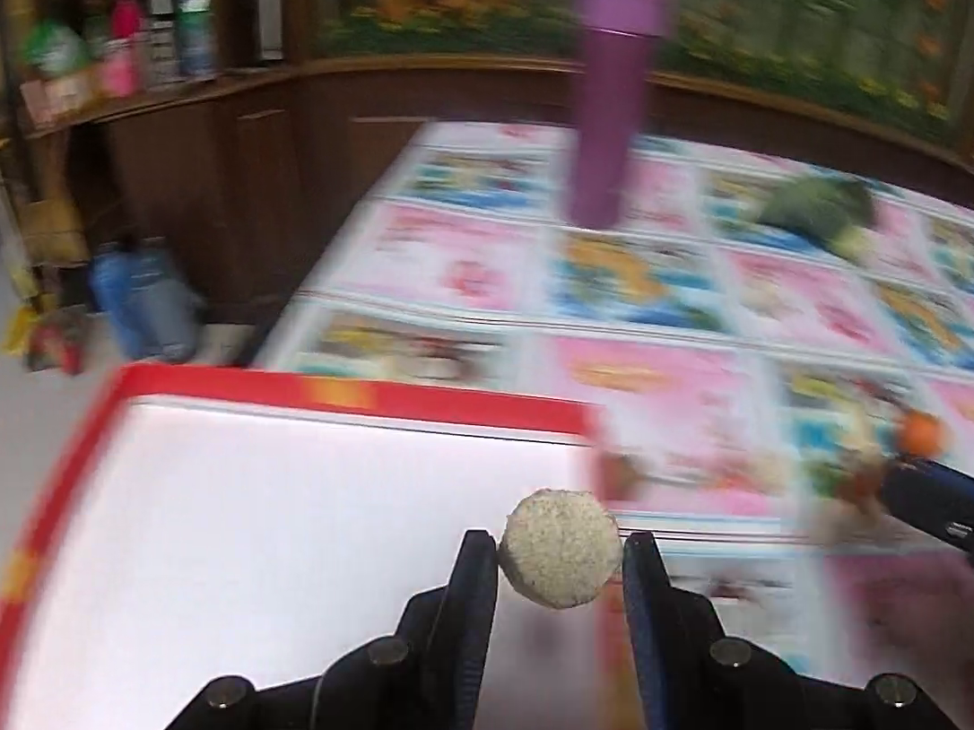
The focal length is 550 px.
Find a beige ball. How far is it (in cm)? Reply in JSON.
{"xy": [562, 548], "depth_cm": 11.7}
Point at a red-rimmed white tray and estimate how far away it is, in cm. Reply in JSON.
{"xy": [223, 519], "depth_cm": 21.4}
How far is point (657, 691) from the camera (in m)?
0.074
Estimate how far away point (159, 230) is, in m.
1.240
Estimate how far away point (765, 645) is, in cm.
21.3
